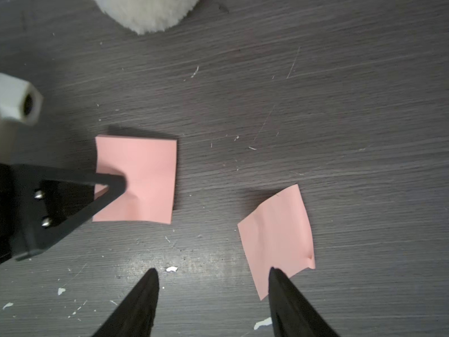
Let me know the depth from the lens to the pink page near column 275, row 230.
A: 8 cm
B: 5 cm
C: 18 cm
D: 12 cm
C

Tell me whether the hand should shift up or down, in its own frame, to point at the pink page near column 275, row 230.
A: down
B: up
A

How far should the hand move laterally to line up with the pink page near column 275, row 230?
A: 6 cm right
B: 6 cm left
A

